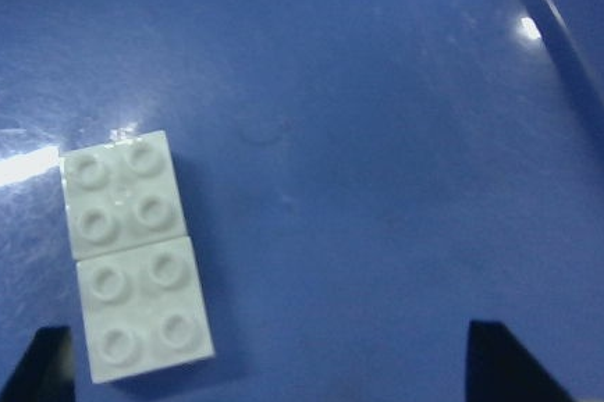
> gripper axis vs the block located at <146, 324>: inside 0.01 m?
No.
